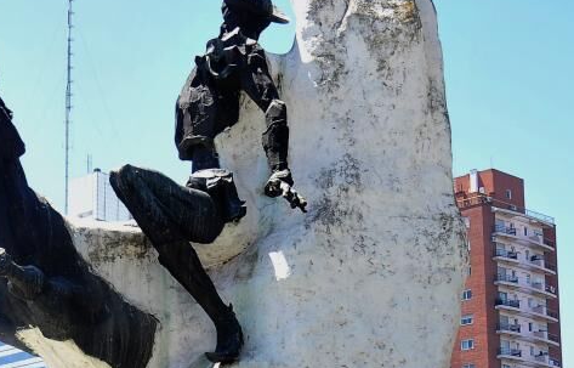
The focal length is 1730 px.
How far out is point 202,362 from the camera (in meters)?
14.4

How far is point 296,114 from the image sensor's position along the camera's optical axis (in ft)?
49.1

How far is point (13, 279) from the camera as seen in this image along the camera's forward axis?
43.9ft

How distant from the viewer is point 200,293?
46.5ft

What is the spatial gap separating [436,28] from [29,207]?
4.16 meters

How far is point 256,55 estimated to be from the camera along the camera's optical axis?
1448 centimetres

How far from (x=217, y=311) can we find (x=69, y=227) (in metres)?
1.43

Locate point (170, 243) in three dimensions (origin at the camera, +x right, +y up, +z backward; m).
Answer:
(-0.95, -0.48, -14.00)

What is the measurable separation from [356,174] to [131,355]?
244 centimetres

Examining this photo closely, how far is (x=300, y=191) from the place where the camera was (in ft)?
47.9

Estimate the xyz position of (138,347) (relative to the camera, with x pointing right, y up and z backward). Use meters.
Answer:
(-1.25, -1.38, -14.51)

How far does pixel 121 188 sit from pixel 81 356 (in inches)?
60.4

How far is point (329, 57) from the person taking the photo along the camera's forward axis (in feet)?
49.3

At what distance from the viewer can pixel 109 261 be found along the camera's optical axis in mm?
14578

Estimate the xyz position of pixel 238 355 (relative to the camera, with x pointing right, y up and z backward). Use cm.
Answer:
(-40, -141, -1415)

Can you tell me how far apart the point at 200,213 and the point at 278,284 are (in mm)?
894

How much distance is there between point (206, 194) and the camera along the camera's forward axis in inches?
554

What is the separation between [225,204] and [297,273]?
827 mm
